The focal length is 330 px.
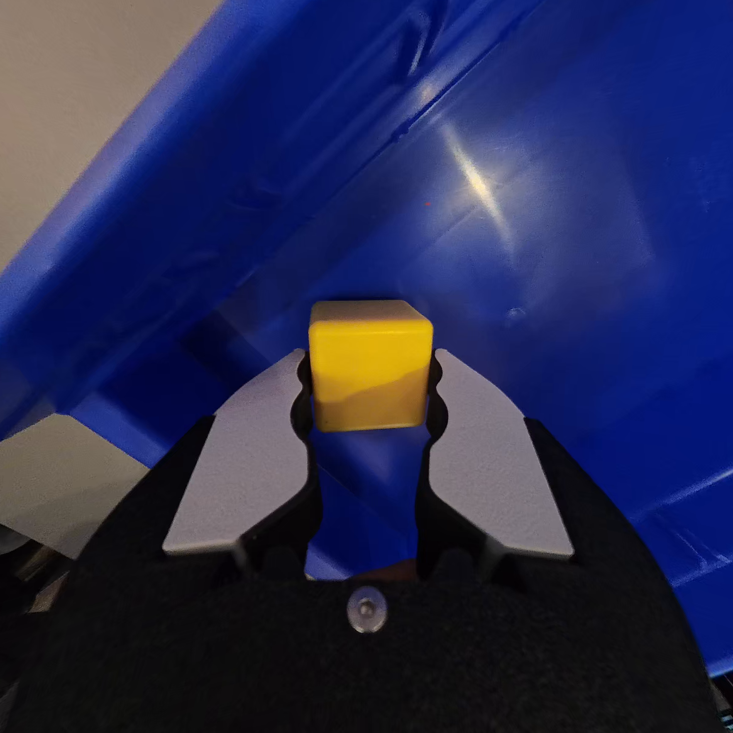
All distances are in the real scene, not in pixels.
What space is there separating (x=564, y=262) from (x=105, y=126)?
19.0cm

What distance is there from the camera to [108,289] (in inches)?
2.58

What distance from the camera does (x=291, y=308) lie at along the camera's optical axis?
0.156 m

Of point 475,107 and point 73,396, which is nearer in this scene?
point 73,396

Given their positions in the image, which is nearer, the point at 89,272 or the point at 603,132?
the point at 89,272

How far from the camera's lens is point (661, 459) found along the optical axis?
16.0cm

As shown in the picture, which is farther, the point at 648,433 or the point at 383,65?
the point at 648,433

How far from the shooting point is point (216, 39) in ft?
0.132

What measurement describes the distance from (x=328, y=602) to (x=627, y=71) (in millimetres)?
190

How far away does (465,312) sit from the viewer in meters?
0.159

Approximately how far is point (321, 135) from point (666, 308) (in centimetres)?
18.0

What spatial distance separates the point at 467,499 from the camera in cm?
6.8

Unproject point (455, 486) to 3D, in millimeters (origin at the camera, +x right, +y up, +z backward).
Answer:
(20, -26, -71)

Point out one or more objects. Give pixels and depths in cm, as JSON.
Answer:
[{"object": "blue bin", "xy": [577, 238], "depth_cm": 14.7}, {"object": "yellow cube", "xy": [369, 367], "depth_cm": 11.5}]

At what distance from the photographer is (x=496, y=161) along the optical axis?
135mm

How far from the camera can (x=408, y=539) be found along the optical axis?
0.725ft

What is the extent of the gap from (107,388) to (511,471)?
13.3 cm

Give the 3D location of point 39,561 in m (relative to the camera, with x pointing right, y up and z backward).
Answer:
(-0.368, -0.222, -0.376)
